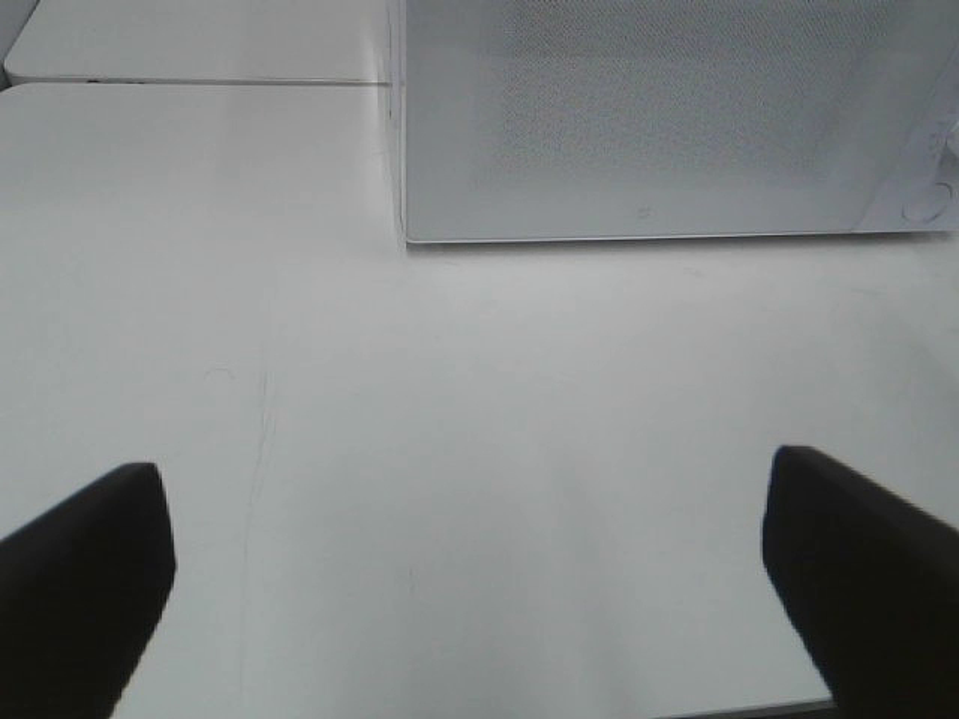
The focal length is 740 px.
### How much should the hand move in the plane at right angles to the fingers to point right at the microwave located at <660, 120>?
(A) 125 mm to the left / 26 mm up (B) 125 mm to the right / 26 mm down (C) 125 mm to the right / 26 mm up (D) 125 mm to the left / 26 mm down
(C) 125 mm to the right / 26 mm up

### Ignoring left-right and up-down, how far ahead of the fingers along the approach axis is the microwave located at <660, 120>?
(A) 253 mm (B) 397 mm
(B) 397 mm

